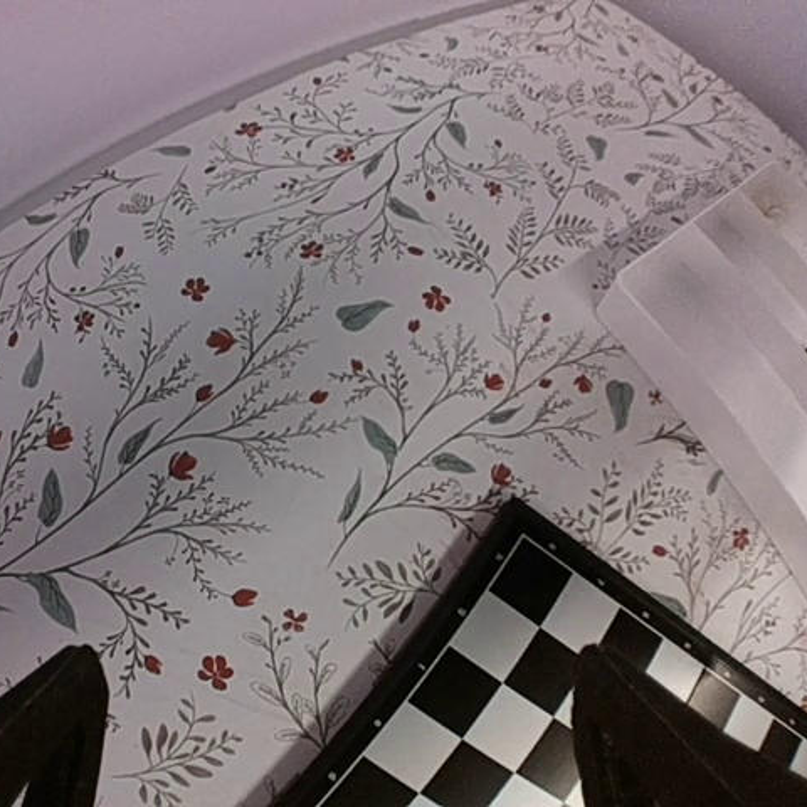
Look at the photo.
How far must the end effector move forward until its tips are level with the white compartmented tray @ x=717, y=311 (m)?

Approx. 0.265 metres.

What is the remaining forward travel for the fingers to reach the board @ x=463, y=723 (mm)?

77 millimetres.

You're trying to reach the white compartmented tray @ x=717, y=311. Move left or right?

Should be right.

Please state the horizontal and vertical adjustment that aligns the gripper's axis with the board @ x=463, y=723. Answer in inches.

It's 2.2 inches right and 5.6 inches down in the gripper's frame.

